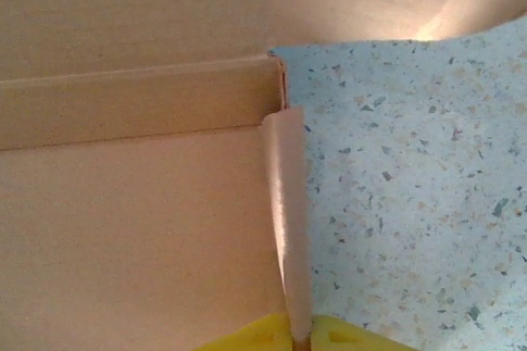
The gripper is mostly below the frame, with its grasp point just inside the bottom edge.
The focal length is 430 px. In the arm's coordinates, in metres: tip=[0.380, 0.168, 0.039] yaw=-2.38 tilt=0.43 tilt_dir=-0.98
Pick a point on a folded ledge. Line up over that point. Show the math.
Folded ledge: at (109, 109)
Spot straight below the gripper: (295, 301)
Gap right in the image ≈ -0.046 m
Gap up in the image ≈ 0.051 m
Image right, in the arm's axes = (cos(yaw), sin(yaw)) = (cos(-2.38), sin(-2.38)) = (-0.724, -0.690)
Image up, in the arm's axes = (-sin(yaw), cos(yaw)) = (0.690, -0.724)
Move = gap right × image right + gap up × image up = -0.046 × (-0.724, -0.690) + 0.051 × (0.690, -0.724) = (0.068, -0.005) m
Goal = tip + move = (0.380, 0.168) + (0.068, -0.005) = (0.448, 0.163) m
Distance to move = √(0.068² + (-0.005)²) = 0.068 m
Lined up before moving (within 0.02 m)? 0.068 ≥ 0.02, so no
